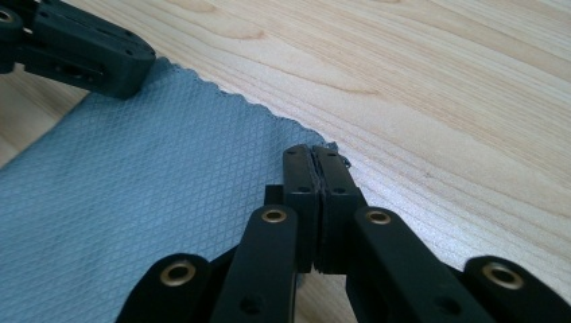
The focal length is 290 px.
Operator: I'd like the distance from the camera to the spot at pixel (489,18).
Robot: approx. 5.9 inches
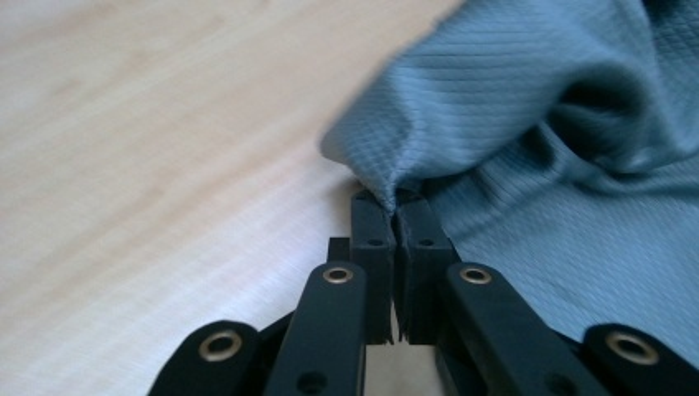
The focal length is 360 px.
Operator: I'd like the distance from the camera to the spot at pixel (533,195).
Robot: approx. 4.9 inches
